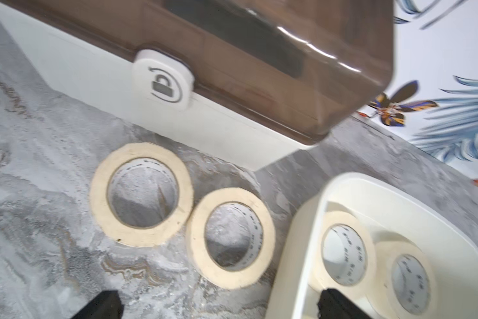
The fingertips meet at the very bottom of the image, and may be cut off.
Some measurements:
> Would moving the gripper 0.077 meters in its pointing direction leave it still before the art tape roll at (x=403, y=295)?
Yep
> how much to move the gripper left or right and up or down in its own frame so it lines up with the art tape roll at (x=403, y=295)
Move 0.299 meters right and 0.230 meters down.
